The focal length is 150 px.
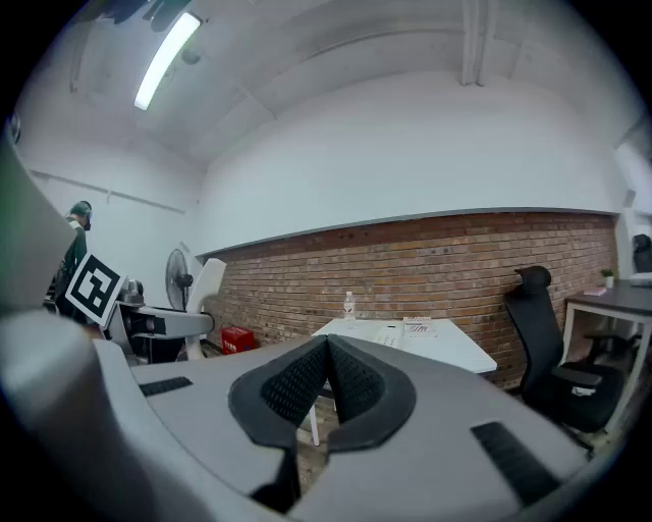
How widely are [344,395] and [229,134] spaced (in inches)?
119.81

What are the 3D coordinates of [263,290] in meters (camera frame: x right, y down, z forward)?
(-0.649, 0.302, 1.469)

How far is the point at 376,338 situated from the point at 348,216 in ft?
2.509

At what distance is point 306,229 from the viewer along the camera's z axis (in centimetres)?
115.4

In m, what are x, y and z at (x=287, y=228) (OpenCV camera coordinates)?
(-0.328, -0.255, 1.225)

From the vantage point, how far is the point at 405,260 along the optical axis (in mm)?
981

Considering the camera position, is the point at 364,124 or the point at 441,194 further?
the point at 364,124

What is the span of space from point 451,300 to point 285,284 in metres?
1.304

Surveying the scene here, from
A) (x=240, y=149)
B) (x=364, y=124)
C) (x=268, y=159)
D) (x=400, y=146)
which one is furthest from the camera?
(x=240, y=149)

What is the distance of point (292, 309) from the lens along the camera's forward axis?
130.5 centimetres

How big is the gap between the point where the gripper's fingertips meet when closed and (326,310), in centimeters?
112.5

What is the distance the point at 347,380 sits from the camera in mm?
78

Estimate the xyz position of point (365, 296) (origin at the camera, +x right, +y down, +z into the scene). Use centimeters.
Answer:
(26.7, 25.9, 106.9)

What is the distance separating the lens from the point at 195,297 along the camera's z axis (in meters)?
0.172

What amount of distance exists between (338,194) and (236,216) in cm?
120.5

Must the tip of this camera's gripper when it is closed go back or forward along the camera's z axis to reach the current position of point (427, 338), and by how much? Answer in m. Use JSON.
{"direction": "forward", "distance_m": 0.510}

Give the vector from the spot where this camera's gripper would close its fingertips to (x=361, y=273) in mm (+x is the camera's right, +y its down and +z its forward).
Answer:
(248, 46, 990)

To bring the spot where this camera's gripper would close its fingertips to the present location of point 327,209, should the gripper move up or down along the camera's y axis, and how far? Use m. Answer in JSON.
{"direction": "up", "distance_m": 0.422}

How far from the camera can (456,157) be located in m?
0.741

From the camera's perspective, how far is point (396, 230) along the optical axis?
40.15 inches

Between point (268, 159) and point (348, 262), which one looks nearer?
point (348, 262)

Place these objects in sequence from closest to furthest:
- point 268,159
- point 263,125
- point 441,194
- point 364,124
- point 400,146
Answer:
point 441,194
point 400,146
point 364,124
point 268,159
point 263,125

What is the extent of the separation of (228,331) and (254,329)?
0.883 feet

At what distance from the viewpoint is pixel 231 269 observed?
67.91 inches

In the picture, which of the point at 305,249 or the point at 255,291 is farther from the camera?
the point at 255,291

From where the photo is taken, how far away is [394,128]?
0.924m
